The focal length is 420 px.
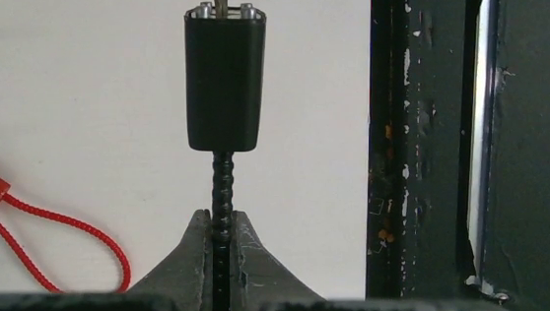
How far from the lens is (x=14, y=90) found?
0.27 meters

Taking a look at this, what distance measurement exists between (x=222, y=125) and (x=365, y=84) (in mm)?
220

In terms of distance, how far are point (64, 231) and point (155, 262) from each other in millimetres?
69

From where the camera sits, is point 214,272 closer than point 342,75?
Yes

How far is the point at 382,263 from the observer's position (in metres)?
0.33

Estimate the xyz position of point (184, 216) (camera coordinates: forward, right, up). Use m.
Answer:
(0.300, -0.066, -0.044)

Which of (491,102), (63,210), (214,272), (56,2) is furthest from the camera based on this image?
(491,102)

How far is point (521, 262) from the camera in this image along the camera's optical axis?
334 mm

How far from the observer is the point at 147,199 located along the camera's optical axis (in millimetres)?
295

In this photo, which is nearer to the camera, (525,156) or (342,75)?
(342,75)

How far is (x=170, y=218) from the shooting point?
11.78 inches

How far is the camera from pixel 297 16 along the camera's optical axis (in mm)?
288

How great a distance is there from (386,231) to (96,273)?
8.62 inches

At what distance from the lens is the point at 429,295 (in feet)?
1.09

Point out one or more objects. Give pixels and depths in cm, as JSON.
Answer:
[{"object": "lock", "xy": [225, 79], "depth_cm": 9.6}]

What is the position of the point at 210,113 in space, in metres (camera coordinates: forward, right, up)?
(0.099, -0.015, 0.010)

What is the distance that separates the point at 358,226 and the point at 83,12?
0.799 feet

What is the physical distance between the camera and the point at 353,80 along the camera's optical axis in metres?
0.30
